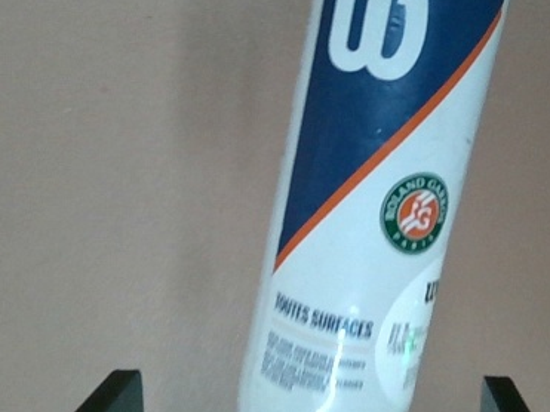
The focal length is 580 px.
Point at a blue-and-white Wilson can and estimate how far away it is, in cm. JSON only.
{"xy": [408, 12], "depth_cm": 18.8}
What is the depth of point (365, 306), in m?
0.208
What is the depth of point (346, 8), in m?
0.194
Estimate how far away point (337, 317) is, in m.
0.209
